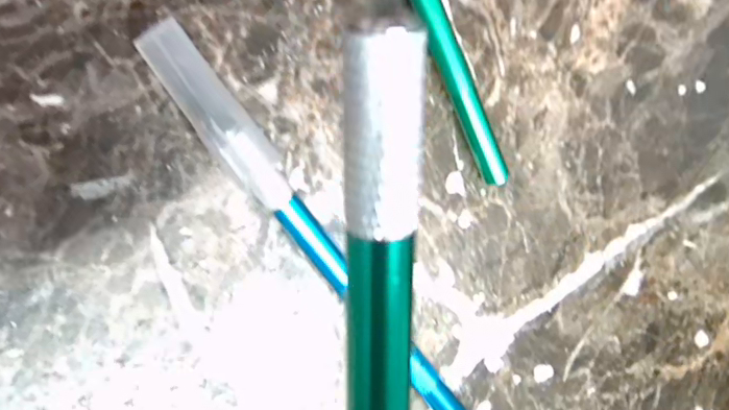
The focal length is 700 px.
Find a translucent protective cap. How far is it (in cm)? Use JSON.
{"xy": [209, 105], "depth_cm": 15.8}
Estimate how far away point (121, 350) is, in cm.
16.8
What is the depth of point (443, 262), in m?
0.20
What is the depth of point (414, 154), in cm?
7.0
